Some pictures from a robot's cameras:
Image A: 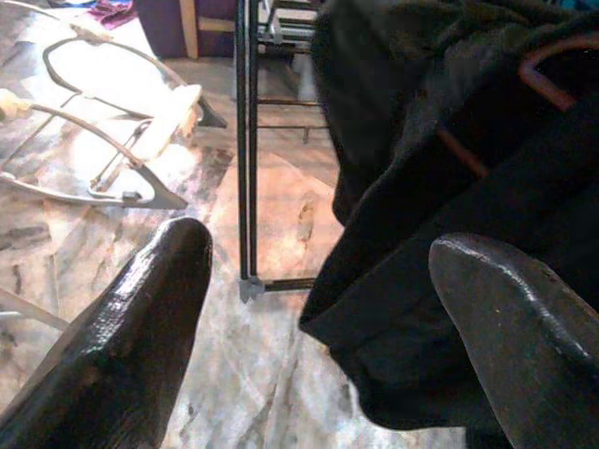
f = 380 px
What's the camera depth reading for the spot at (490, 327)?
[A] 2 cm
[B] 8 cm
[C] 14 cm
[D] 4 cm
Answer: [B]
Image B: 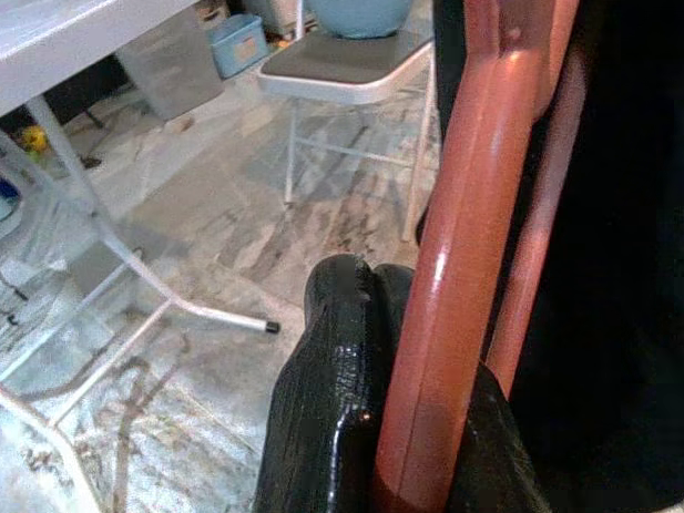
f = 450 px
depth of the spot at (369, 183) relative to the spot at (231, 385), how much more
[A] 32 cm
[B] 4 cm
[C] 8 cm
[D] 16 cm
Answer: [A]
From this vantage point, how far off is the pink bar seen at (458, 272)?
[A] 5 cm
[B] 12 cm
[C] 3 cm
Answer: [A]
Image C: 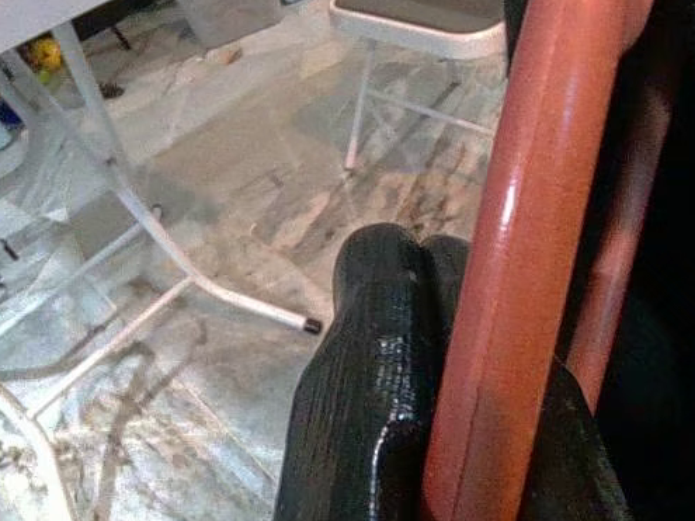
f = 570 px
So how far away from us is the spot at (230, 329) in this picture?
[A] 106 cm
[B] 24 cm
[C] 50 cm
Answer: [A]
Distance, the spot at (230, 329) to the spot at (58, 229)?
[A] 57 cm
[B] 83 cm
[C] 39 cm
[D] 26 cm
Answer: [A]
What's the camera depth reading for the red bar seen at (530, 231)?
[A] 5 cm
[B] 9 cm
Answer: [A]
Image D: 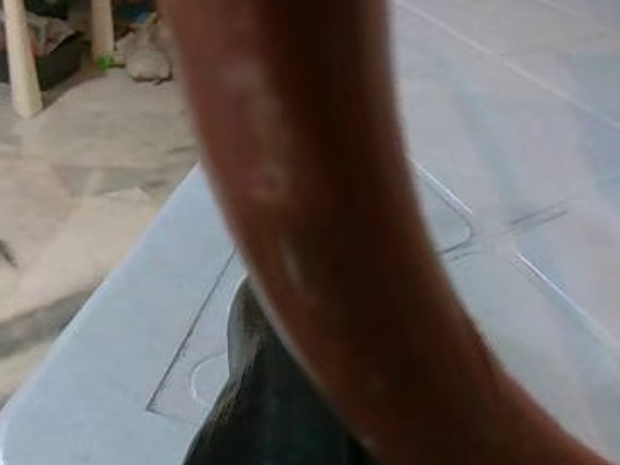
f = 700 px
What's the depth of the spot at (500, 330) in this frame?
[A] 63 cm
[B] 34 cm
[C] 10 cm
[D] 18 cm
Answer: [D]
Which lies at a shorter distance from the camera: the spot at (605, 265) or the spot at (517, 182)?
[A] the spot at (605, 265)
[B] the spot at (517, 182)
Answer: [A]
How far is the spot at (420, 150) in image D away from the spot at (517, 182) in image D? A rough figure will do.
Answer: 4 cm
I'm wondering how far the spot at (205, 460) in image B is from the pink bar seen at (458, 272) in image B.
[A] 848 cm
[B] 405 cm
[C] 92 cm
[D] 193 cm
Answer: [C]
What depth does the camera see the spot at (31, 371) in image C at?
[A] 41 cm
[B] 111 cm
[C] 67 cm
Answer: [B]
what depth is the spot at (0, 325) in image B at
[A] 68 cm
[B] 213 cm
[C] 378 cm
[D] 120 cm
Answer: [D]
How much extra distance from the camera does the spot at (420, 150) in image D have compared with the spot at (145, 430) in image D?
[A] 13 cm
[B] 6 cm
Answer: [A]
